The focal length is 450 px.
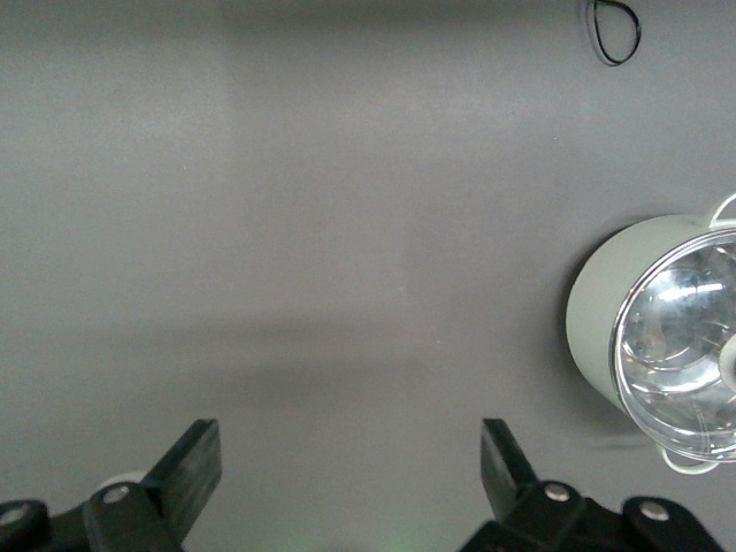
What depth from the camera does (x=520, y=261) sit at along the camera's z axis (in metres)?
0.564

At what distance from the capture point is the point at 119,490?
10.4cm

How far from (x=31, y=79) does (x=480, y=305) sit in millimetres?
616

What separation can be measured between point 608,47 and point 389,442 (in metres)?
0.566

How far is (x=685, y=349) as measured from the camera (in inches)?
21.18

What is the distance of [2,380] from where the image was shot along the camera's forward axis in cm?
61.1

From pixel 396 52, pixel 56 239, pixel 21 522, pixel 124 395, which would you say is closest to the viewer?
pixel 21 522

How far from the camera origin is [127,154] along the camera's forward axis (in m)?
0.547

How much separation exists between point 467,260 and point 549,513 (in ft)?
1.580

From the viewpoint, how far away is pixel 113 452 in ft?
2.065

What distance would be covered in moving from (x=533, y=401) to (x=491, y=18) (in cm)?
48.3

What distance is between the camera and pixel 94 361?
1.977ft

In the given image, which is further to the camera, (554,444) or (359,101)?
(554,444)

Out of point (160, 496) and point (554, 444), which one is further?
point (554, 444)

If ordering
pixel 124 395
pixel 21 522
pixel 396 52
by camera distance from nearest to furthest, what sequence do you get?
1. pixel 21 522
2. pixel 396 52
3. pixel 124 395

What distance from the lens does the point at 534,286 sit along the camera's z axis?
22.42 inches

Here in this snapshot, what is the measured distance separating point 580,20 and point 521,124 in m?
0.131

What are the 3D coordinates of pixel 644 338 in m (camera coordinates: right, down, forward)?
(0.339, 0.075, 0.546)

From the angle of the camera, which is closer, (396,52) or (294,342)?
(396,52)

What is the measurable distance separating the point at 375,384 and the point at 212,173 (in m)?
0.345

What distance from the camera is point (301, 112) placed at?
0.533m

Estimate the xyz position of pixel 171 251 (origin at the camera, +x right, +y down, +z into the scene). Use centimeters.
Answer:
(-25.6, -3.4, 57.0)

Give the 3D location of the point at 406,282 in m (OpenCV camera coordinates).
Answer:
(0.046, 0.006, 0.572)
